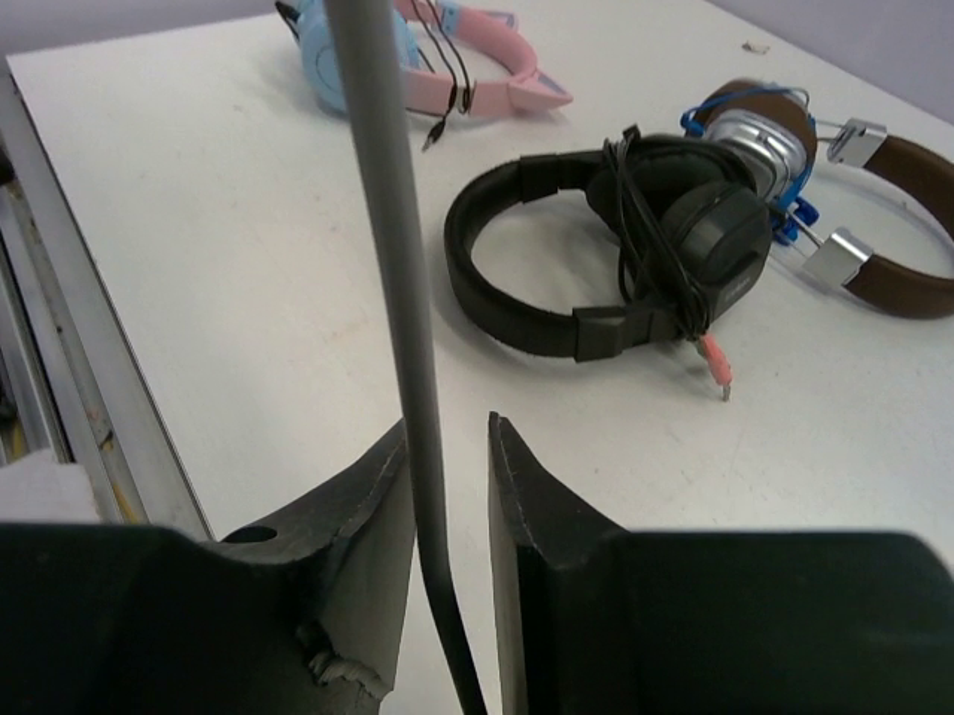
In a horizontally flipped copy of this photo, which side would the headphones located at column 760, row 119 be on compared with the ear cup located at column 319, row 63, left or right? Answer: Left.
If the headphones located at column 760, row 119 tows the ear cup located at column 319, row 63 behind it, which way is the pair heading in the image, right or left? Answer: Right.
